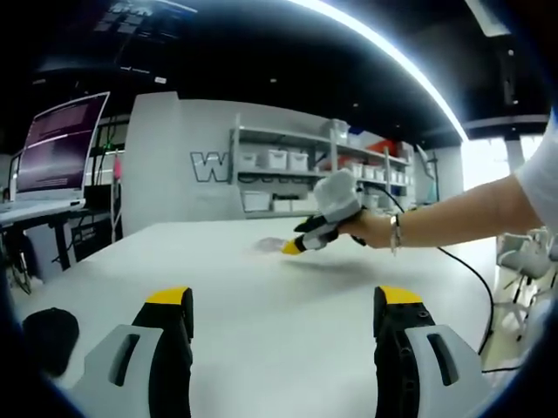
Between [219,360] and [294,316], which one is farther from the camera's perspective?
[294,316]

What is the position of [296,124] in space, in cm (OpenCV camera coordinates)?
(25.9, -158.3, 319.7)

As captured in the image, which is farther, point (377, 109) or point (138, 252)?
point (377, 109)

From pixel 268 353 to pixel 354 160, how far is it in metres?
4.099

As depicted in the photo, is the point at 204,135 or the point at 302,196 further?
the point at 302,196

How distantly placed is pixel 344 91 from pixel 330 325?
3.336 metres

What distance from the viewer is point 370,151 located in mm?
3212

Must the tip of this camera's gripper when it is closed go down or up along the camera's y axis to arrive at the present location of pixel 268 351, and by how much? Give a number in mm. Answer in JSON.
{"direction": "down", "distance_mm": 71}

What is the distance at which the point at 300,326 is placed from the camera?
15.9 cm

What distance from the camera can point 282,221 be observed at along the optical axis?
1135 mm

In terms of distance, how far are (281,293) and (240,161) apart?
7.738 ft

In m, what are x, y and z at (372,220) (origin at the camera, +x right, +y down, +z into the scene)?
(0.148, 0.020, 0.276)

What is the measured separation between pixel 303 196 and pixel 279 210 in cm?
67.8

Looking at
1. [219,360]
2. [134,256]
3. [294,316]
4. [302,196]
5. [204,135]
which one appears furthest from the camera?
[302,196]

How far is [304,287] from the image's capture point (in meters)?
0.252

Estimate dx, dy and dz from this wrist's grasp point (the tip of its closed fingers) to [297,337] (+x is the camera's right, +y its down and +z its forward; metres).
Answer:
(0.017, 0.071, 0.018)

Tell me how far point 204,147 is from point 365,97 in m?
2.895

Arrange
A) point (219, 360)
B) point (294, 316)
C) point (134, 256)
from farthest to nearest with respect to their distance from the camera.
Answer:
point (134, 256), point (294, 316), point (219, 360)

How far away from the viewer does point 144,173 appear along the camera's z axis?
2083 millimetres

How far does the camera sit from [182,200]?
2435 millimetres

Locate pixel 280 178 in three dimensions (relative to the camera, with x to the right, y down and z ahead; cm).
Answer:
(-3.1, -51.6, 309.1)

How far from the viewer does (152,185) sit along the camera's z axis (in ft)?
7.112

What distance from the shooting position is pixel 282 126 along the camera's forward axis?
308.5cm

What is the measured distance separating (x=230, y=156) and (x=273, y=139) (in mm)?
716

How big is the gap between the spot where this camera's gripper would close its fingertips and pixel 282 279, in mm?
175

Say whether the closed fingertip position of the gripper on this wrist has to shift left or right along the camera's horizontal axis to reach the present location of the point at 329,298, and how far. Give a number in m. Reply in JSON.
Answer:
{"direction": "right", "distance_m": 0.064}

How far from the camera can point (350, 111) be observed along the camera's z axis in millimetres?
3138
